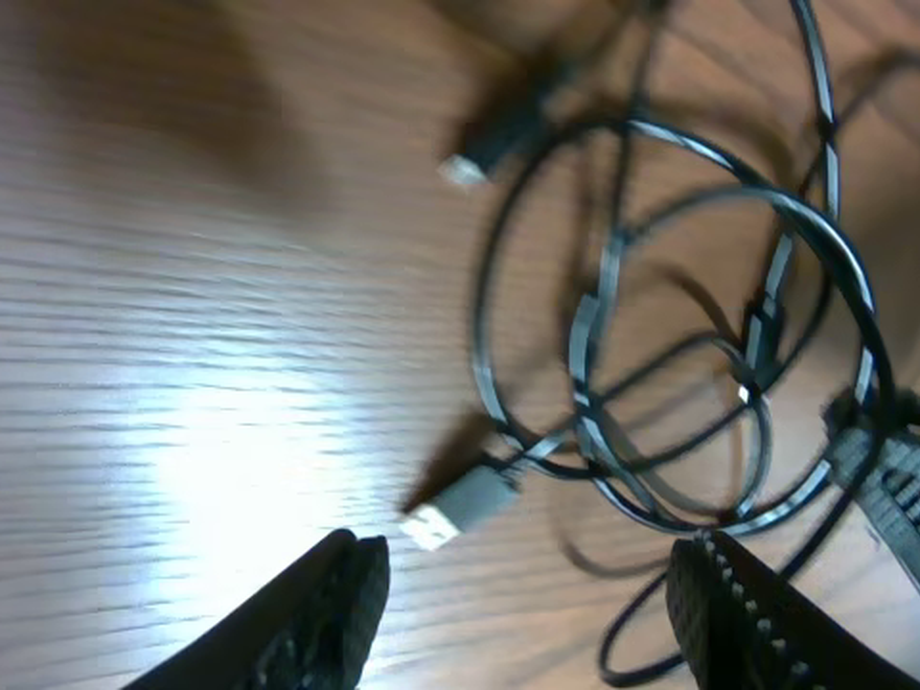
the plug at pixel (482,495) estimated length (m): 0.03
